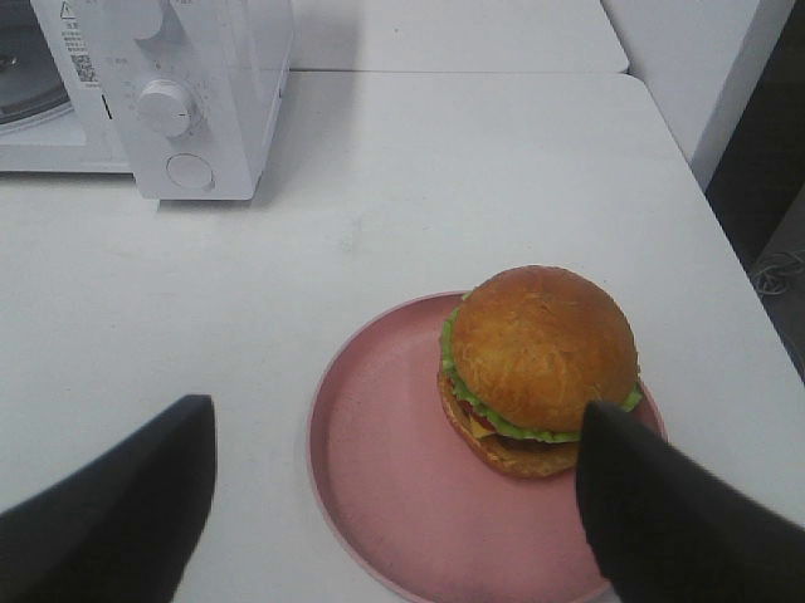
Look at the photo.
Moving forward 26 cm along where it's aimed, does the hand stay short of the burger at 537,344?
No.
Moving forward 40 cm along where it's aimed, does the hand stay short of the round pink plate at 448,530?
No.
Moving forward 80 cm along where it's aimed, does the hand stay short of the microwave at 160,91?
No.
